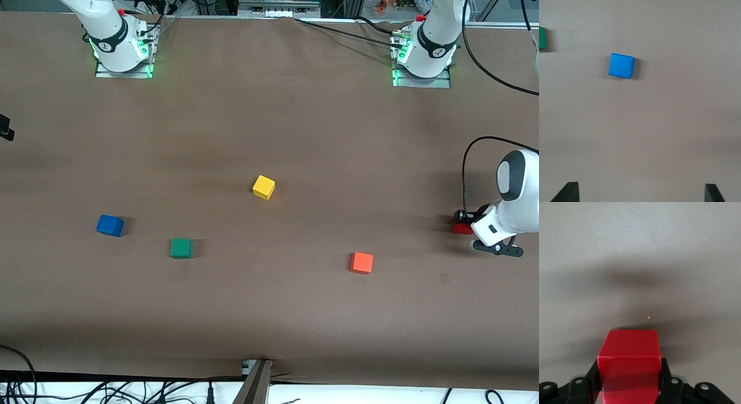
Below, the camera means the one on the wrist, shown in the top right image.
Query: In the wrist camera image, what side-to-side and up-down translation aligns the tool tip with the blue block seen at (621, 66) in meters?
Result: Left: 0.067 m, up: 0.122 m
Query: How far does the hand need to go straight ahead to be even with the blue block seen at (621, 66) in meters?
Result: 0.328 m
